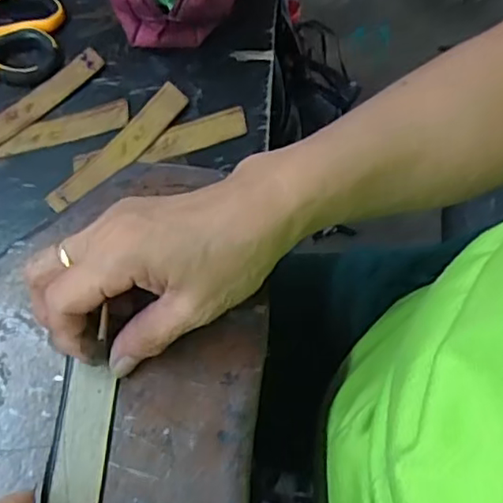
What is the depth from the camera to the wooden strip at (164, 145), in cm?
40.6
